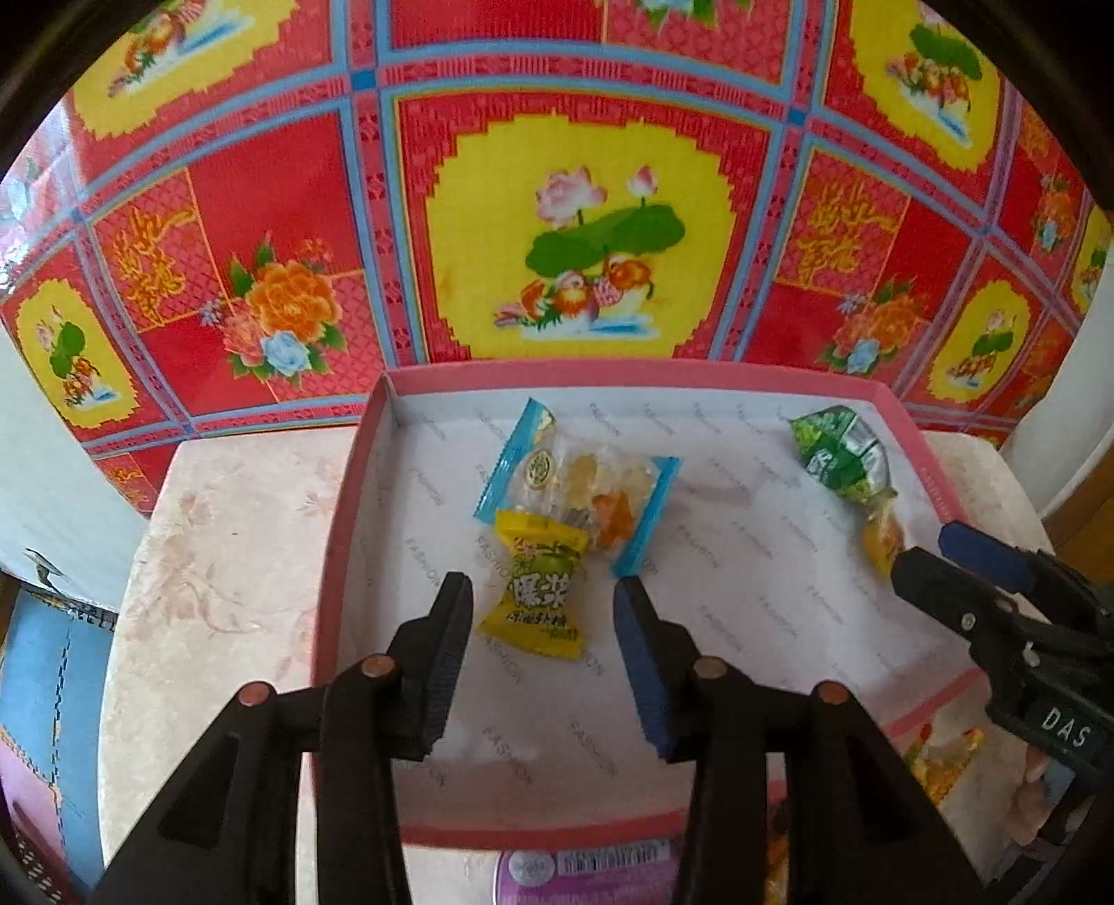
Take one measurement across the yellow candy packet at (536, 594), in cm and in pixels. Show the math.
Physical size ≈ 4.5 cm
Opposite edges: (529, 650), (548, 518)
Size in pixels = √((548 - 529)² + (650 - 518)²) = 133 px
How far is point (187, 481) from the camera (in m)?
0.169
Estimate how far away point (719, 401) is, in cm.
20.0
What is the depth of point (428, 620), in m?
0.094
